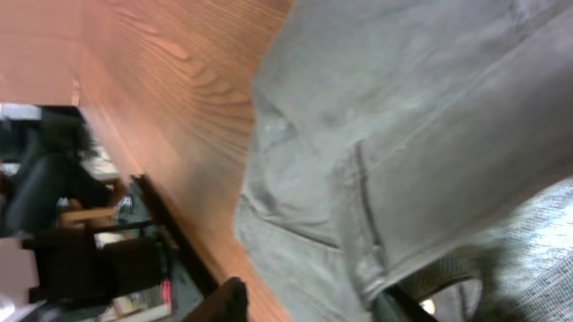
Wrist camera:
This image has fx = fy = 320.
required lateral move for the grey cloth at column 374, row 73	Right.
the grey cloth at column 374, row 73 depth along approach from the fingertips	15 centimeters.
the grey cloth at column 374, row 73 up/down from approach axis (gripper frame)	Up by 5 centimeters.
